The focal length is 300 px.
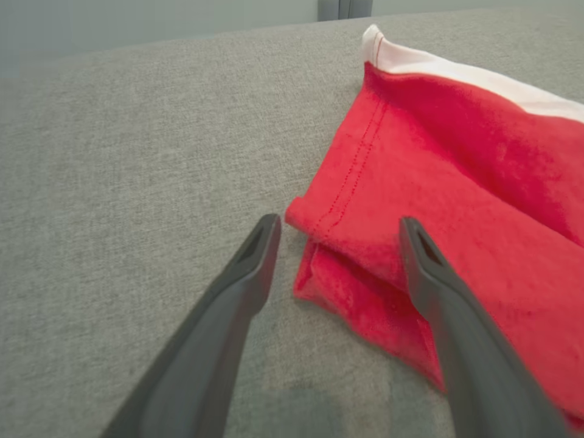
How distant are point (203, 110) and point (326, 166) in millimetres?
86

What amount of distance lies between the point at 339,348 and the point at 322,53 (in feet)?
0.64

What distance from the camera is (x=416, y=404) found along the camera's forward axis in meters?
0.10

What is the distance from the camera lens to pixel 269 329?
0.377 feet

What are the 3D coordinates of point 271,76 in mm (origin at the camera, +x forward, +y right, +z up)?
(191, -14, 92)

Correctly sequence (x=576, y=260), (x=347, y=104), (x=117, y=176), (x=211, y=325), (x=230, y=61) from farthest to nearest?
(x=230, y=61) > (x=347, y=104) > (x=117, y=176) > (x=576, y=260) > (x=211, y=325)

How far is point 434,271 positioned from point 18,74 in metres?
0.27

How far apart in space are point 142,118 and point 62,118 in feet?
0.15

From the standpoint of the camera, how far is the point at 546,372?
8.0 cm

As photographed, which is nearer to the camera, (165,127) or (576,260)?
(576,260)

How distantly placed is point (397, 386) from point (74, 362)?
11.5 cm

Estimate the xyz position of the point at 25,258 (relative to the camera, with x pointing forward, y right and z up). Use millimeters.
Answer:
(132, -110, -16)

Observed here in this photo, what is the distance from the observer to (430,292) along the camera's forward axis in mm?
73

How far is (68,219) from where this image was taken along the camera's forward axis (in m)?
0.14

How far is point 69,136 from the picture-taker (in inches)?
6.56

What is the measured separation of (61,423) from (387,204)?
0.14 metres

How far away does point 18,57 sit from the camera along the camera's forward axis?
0.48 m

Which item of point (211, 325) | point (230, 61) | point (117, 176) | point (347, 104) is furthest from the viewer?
point (230, 61)

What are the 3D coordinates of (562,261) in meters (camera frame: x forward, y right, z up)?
(0.095, 0.098, -0.016)

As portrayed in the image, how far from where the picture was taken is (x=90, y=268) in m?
0.13

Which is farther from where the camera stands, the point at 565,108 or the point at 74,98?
the point at 74,98

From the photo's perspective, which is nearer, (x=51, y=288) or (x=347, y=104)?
(x=51, y=288)

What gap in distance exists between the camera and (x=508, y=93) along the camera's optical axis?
132 millimetres
